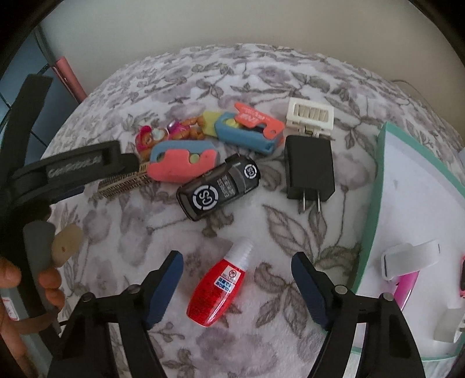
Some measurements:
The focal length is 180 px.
Depth estimate for the green-rimmed white box at pixel column 378, row 186, please. Tell me briefly.
Answer:
Approximately 12.3 cm.
The black charger at pixel column 309, row 169 and the blue-and-orange toy at pixel column 251, row 131: which is further from the camera? Answer in a sentence.
Answer:
I think the blue-and-orange toy.
Give me the width of the black toy car at pixel column 219, row 186, please. Tell me briefly.
Answer:
Around 3.0 cm across.
Which of the red bottle at pixel column 221, row 291 and the gold clip at pixel column 125, row 183 is the camera farther from? Answer in a sentence.
Answer:
The gold clip is the farther one.
What's the distance to the black toy car at pixel column 219, row 186 from the camera position? Tell me briefly.
Answer:
Looks like 13.2 cm.
Figure out the length of the black toy car at pixel column 219, row 186. Tell me briefly.
Answer:
About 7.1 cm, I think.
